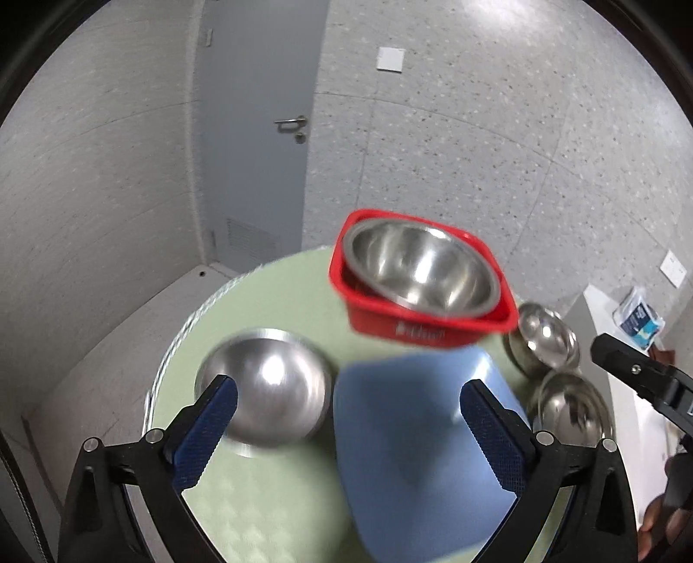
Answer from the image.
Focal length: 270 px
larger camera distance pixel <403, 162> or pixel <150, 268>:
Pixel <150, 268>
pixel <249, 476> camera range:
179 mm
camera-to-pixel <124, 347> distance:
1181 mm
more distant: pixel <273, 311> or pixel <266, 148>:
Pixel <266, 148>
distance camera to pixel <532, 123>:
439 mm
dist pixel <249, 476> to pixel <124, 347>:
1592 mm
